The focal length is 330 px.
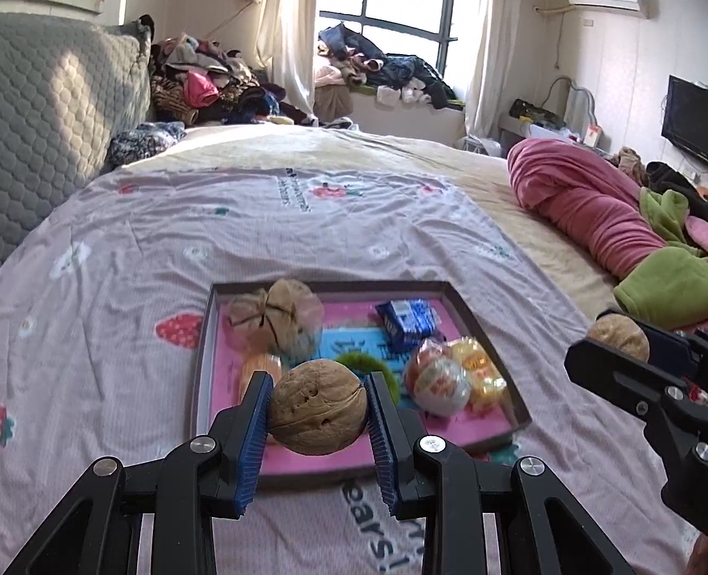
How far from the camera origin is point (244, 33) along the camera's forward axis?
176.8 cm

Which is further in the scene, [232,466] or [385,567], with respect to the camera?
[385,567]

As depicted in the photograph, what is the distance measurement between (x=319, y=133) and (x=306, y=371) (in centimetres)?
139.6

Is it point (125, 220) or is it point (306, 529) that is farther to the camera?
point (125, 220)

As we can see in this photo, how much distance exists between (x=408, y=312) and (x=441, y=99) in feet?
9.105

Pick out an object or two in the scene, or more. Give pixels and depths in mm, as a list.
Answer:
- blue packet [405,321]: 366 mm
- rolled pink blanket [596,210]: 661 mm
- strawberry-print sheet [110,303]: 333 mm
- brown walnut [316,408]: 98 mm
- green tuft [372,362]: 317 mm
- dark-rimmed tray [202,356]: 287 mm

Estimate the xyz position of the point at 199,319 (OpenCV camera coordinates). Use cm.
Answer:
(-17.6, 3.6, 35.2)

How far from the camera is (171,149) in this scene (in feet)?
3.154

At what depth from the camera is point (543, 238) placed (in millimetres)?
733

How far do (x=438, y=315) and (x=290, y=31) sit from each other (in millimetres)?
2341

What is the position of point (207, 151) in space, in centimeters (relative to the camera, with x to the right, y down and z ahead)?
(-46.3, -44.5, 94.3)

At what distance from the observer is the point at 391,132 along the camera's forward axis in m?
2.599

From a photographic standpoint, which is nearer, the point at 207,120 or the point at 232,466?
the point at 232,466

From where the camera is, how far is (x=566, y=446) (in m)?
0.270

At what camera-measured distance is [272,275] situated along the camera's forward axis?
42.0 centimetres

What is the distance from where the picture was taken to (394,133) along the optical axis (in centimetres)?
261.1

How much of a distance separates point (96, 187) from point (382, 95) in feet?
7.902

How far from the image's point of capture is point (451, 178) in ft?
3.297
